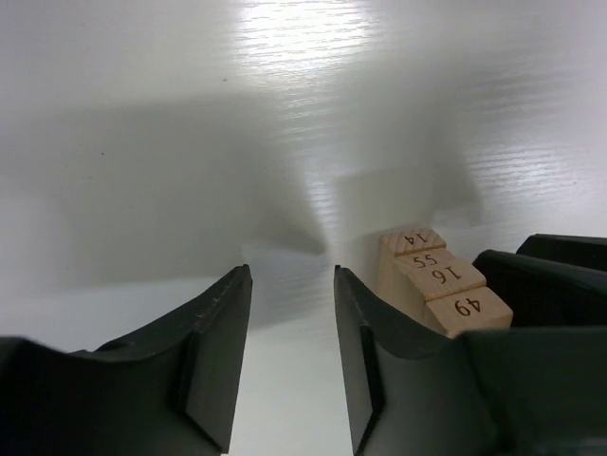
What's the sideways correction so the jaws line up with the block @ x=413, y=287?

Measured sideways from the fingers, the position of the block @ x=413, y=287 is 0.045 meters to the right.

